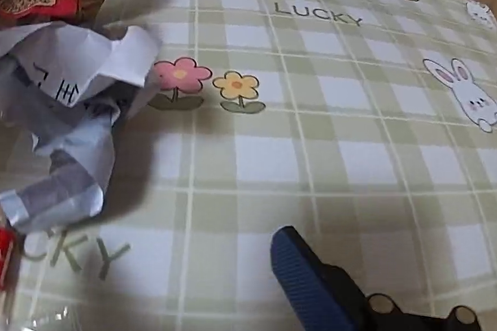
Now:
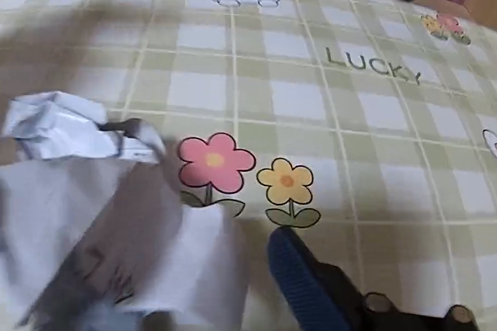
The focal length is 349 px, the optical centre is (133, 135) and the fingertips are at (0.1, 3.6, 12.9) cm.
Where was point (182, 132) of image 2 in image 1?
[154, 59]
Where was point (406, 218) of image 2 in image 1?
[343, 111]
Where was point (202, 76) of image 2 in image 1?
[169, 24]
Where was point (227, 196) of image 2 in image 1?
[189, 95]
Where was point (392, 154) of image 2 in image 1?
[329, 70]
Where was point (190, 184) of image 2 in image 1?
[161, 88]
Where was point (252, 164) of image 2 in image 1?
[209, 75]
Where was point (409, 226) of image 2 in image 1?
[346, 117]
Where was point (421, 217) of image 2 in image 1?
[357, 112]
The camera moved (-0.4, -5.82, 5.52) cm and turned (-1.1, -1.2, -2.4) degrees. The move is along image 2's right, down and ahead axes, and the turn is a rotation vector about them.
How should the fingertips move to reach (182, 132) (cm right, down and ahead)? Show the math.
Same point in image 1: (154, 59)
Lens distortion: small
With the camera's turn undone = (154, 59) rotated by (1.1, 1.2, 2.4) degrees = (165, 53)
Parallax in y = 53 - 132 = -79 px
Pixels from centre = 53 - 135 = -82 px
Depth = (focal length × move down - pixels from centre × move ahead) / parallax = (349 × (-5.82) - (-82) × 5.52) / (-79) = (-2031.18 - (-452.64)) / (-79) = -1578.54 / (-79) = 20.0 cm
Right of the camera = (x - centre x) × depth / focal length = (182 - 133) × 20.0 / 349 = 2.8 cm
Down from the camera = (y - centre y) × depth / focal length = (132 - 135) × 20.0 / 349 = -0.2 cm
Offset = (right, down, depth) - fingertips = (2.8, -0.2, 20.0) - (0.1, 3.6, 12.9) = (2.7, -3.8, 7.1) cm
Between the fingers? no
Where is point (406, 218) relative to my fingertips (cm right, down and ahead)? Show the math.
Same point in image 1: (343, 111)
Lens distortion: too large to triangulate
Estimated depth ≈ 14.0 cm
Right of the camera ≈ 14.6 cm
Down from the camera ≈ 4.4 cm
Offset = (right, down, depth) - fingertips = (14.6, 4.4, 14.0) - (0.1, 3.6, 12.9) = (14.5, 0.8, 1.1) cm
Between the fingers? no
